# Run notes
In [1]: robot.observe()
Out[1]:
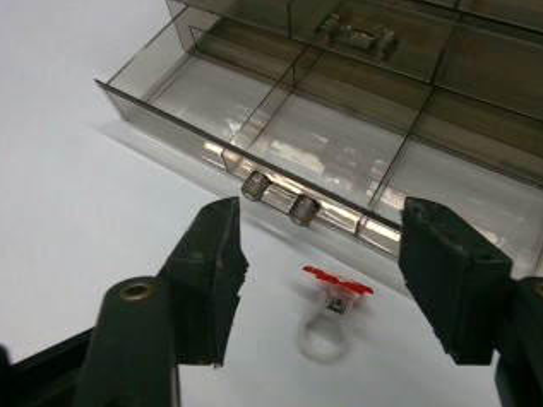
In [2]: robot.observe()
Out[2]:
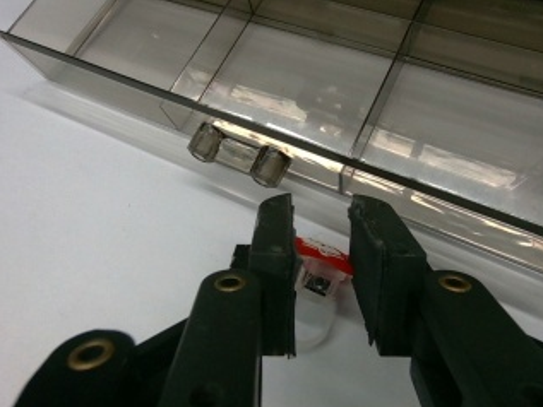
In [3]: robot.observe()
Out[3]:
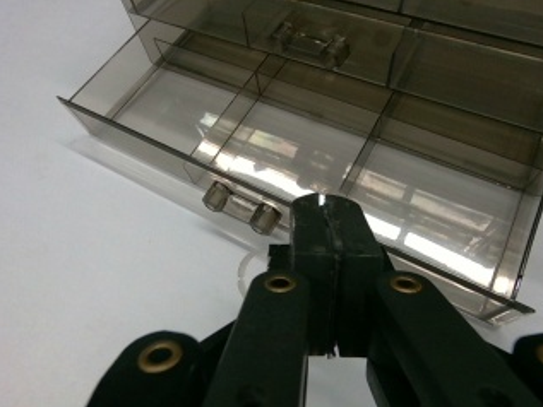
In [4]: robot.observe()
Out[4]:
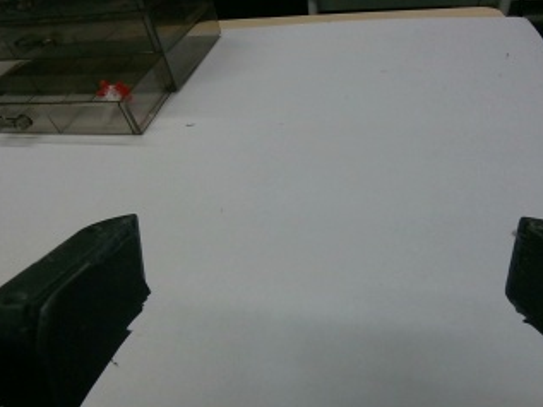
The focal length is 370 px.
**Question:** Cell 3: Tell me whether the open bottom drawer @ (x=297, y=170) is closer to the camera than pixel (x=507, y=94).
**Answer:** No.

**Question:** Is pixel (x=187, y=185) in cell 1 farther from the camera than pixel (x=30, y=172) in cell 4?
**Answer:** No.

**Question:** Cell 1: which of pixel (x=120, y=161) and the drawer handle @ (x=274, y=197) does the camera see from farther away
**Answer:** pixel (x=120, y=161)

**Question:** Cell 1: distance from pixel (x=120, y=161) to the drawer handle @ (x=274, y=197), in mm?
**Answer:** 93

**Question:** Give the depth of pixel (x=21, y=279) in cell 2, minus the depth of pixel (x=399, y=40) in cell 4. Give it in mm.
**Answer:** -214

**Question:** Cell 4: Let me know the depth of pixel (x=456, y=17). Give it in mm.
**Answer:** 368

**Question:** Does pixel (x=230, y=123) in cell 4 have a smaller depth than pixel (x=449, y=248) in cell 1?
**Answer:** No.

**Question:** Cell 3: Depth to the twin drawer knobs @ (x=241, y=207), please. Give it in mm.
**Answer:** 168

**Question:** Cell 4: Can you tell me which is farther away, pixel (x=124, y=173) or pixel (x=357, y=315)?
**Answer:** pixel (x=124, y=173)

